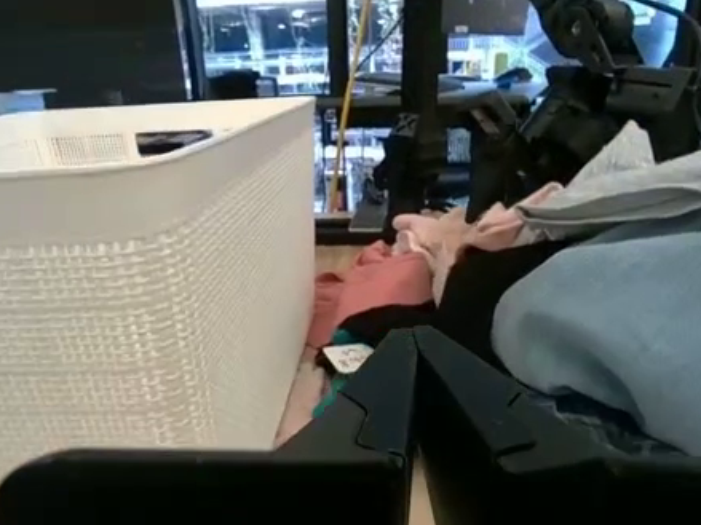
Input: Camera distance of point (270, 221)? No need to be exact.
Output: 0.33 m.
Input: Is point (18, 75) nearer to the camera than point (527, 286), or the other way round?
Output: Point (527, 286).
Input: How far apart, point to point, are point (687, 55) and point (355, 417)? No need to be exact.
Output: 0.80 m.
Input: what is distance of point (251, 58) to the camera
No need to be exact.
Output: 3.23 m.
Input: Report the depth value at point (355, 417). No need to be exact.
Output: 0.07 m.
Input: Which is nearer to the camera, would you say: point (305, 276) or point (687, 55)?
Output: Point (305, 276).
